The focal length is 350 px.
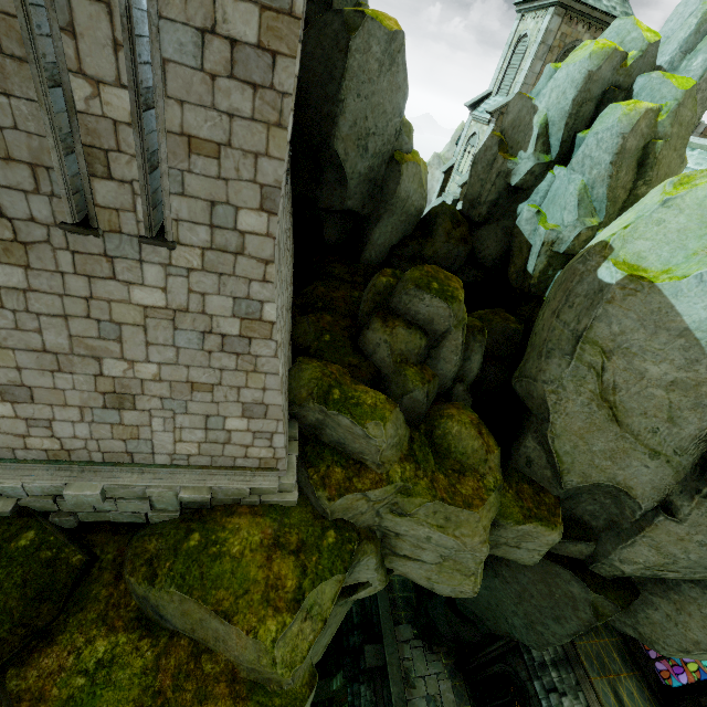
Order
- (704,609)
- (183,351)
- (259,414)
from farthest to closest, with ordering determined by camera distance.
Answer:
(704,609) → (259,414) → (183,351)

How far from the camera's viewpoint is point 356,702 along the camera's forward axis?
60.0 feet

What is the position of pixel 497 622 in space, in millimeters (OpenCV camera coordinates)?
(5617, 10481, 13773)

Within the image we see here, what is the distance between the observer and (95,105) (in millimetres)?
4102

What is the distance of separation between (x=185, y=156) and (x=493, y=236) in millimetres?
15024

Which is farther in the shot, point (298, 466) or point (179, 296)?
point (298, 466)

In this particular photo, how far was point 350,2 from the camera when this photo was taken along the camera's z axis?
14.5 meters

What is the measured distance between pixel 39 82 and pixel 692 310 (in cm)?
1154

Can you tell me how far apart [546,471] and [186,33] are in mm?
11757

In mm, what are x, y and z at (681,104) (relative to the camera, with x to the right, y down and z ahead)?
(11408, -8676, 12312)

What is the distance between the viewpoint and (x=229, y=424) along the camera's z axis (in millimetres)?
7000

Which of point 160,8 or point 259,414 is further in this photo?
point 259,414

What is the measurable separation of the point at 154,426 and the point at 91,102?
512 centimetres

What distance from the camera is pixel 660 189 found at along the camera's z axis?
28.6ft

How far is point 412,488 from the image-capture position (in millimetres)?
8688

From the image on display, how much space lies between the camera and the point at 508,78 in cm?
2508

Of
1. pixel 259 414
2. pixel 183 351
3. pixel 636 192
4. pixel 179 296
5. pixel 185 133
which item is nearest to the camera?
pixel 185 133

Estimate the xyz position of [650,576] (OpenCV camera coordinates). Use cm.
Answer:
(801, 601, 955)

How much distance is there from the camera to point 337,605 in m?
8.60

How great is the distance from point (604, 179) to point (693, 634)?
1416 centimetres

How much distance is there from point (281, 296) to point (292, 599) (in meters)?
5.89

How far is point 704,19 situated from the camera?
42.8ft

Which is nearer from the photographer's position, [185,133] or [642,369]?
[185,133]
